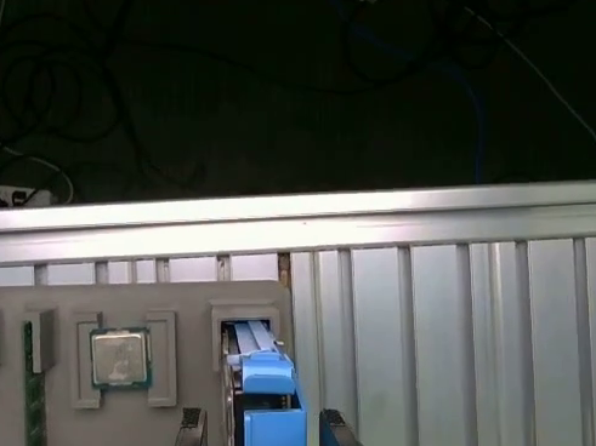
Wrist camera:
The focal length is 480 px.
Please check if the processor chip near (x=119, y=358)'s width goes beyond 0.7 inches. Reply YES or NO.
YES
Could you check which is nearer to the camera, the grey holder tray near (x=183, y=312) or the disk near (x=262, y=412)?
Closer: the disk
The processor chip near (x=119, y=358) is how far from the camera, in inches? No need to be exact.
I'd estimate 12 inches.
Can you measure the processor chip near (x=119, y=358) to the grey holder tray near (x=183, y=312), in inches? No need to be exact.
That's roughly 2 inches.
